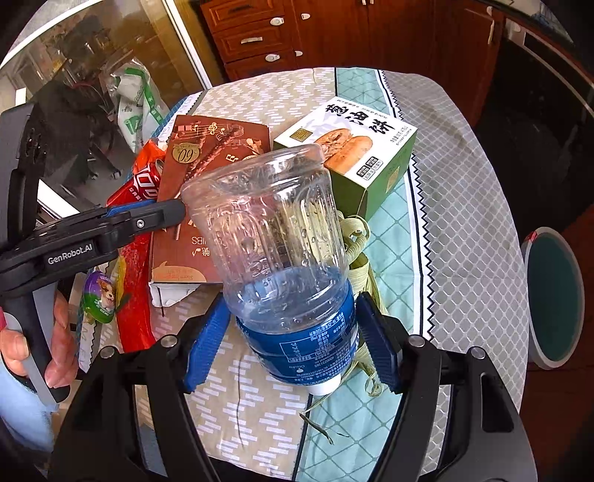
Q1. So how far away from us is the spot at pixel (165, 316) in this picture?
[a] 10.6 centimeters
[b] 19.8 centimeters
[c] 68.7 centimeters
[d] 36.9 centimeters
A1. b

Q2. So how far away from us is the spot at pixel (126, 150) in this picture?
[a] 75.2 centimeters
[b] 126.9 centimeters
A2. b

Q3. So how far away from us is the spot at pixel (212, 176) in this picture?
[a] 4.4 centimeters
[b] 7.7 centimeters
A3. b

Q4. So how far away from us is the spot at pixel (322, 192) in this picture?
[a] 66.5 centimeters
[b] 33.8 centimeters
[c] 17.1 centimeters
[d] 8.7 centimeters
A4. d

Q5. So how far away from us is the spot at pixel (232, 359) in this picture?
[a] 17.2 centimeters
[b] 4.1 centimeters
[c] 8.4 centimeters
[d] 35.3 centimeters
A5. a

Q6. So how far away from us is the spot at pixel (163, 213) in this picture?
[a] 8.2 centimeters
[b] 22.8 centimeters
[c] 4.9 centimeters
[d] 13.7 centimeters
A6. d

